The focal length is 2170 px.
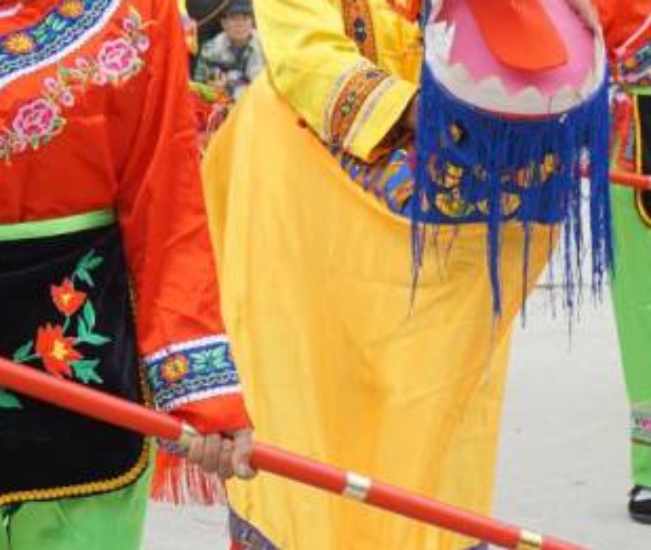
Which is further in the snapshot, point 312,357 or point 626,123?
point 626,123

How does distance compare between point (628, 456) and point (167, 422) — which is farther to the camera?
point (628, 456)

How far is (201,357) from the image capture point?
3.02 meters

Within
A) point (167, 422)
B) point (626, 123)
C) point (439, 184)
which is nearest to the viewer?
point (167, 422)

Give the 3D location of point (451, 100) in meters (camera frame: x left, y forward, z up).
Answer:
(-0.21, 3.55, 0.29)

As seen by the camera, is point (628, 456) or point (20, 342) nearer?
point (20, 342)

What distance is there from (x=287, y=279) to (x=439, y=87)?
0.68 meters

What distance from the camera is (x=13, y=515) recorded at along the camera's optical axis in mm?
3080

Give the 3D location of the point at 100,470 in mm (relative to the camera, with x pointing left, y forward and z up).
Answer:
(316, 3072, -274)

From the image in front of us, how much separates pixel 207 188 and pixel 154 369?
1443 millimetres

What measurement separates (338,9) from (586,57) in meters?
0.64

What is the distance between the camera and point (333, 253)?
13.2ft

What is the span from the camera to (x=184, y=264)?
3030mm

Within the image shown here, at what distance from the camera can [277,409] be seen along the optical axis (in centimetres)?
407

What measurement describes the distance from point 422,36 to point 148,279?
39.9 inches

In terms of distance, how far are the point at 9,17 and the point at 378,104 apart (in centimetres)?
98

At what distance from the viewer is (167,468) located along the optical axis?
4317mm

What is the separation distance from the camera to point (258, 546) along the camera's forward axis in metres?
4.16

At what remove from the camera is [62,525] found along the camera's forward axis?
3.06m

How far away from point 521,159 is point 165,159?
2.53 ft

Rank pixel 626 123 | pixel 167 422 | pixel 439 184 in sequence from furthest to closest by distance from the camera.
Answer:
pixel 626 123, pixel 439 184, pixel 167 422

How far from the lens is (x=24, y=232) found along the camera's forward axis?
2.98 m

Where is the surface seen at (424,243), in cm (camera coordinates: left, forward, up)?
(-17, 377, 5)
